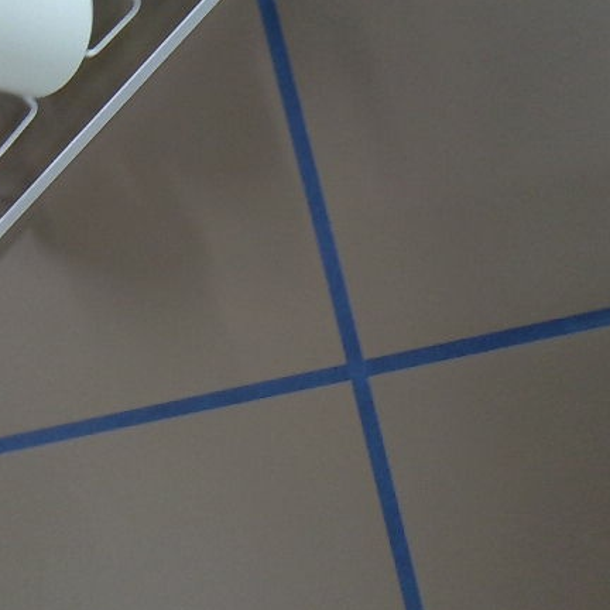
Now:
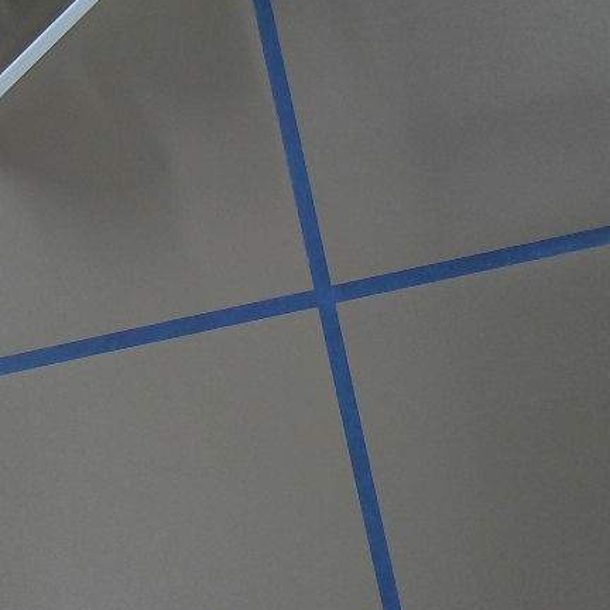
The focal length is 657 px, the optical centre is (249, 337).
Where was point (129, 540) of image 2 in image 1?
[175, 599]
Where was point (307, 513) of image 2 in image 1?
[342, 577]
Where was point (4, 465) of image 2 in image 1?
[61, 528]
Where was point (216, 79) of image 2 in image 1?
[248, 163]
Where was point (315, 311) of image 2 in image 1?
[348, 384]
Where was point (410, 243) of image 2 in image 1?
[440, 317]
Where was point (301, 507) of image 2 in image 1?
[337, 572]
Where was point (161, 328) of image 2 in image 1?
[201, 401]
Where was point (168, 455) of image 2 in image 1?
[210, 521]
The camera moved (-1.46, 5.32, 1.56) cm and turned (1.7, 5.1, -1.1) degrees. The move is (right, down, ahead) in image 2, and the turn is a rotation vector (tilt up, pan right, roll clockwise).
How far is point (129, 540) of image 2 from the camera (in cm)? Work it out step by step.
Match in image 1: (175, 599)
Lens distortion: small
Corrected for the turn = (175, 599) rotated by (-1.7, -5.1, 1.1) degrees = (108, 624)
Shift in y = 624 - 540 = 84 px
Pixels from centre = 624 - 337 = 287 px
Depth = (focal length * move down - pixels from centre * move ahead) / shift = (657 * 5.32 - 287 * 1.56) / 84 = (3495.24 - 447.72) / 84 = 3047.52 / 84 = 36.3 cm
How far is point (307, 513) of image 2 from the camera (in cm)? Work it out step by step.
Match in image 1: (342, 577)
Lens distortion: small
Corrected for the turn = (342, 577) rotated by (-1.7, -5.1, 1.1) degrees = (279, 598)
Shift in y = 598 - 513 = 85 px
Pixels from centre = 598 - 337 = 261 px
Depth = (focal length * move down - pixels from centre * move ahead) / shift = (657 * 5.32 - 261 * 1.56) / 85 = (3495.24 - 407.16) / 85 = 3088.08 / 85 = 36.3 cm
